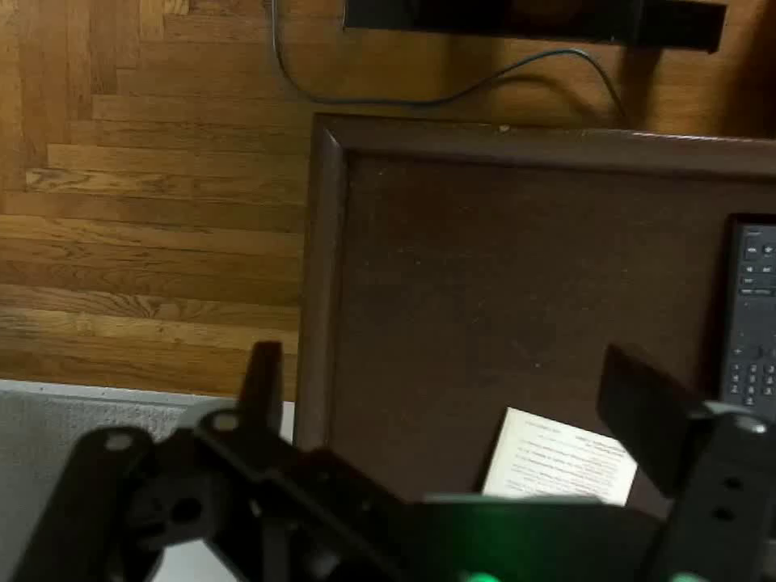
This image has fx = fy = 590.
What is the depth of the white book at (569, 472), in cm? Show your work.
True size: about 12.4 cm
Endpoints: (496, 450), (629, 490)
Apparent size = sqrt((629 - 496)^2 + (490 - 450)^2) = 139 px
Depth = focal length * true size / apparent size = 590 * 12.4 / 139 = 52.6 cm
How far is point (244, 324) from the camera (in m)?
1.30
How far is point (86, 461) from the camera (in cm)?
10.2
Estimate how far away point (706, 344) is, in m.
0.53
